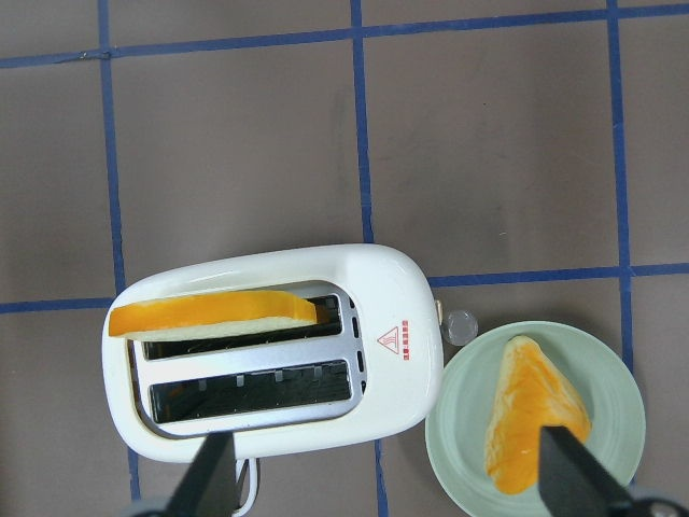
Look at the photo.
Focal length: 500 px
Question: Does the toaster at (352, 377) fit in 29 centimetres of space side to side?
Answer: Yes.

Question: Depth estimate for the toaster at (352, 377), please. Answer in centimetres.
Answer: Roughly 32.0 centimetres.

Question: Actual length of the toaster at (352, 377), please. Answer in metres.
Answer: Roughly 0.218 metres.

